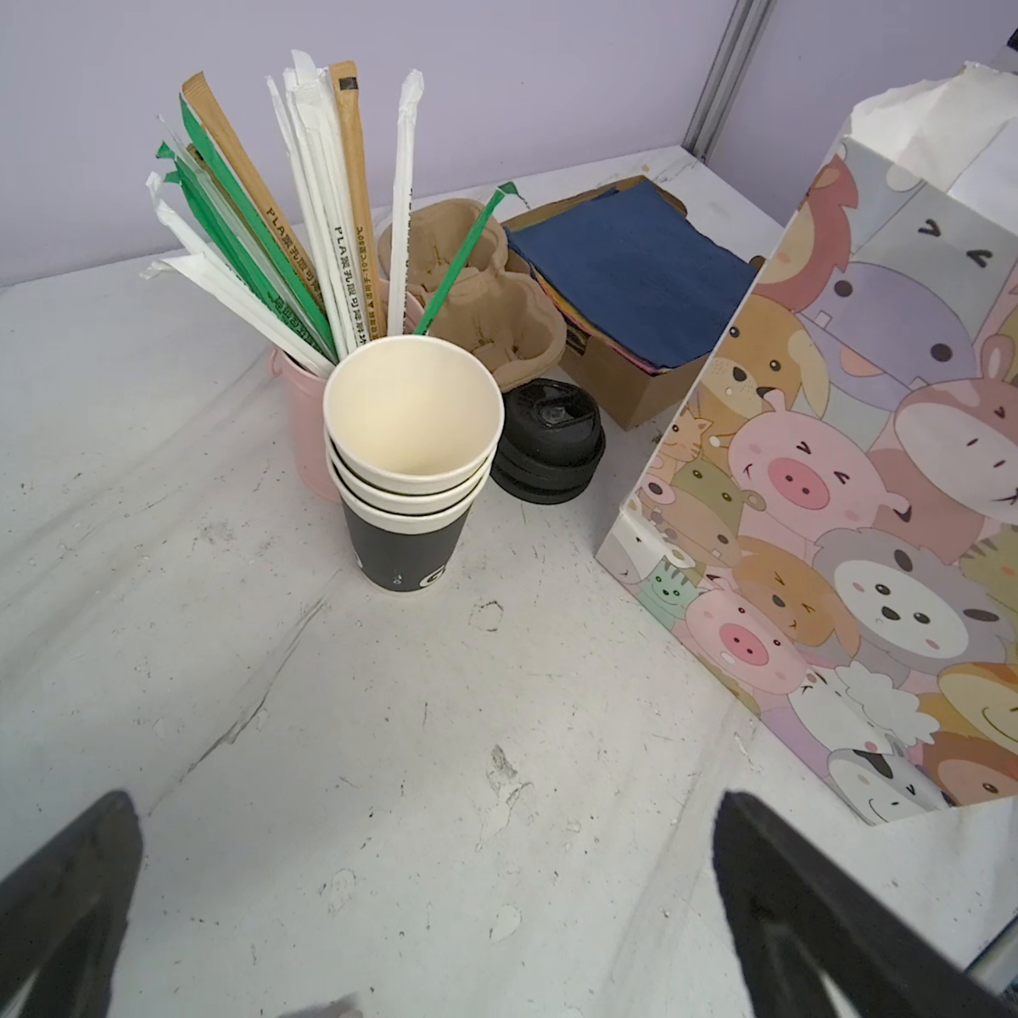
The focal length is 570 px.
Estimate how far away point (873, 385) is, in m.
0.213
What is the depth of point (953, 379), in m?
0.192
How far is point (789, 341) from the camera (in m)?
0.228
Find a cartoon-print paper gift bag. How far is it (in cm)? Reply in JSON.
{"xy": [938, 528], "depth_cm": 21.8}
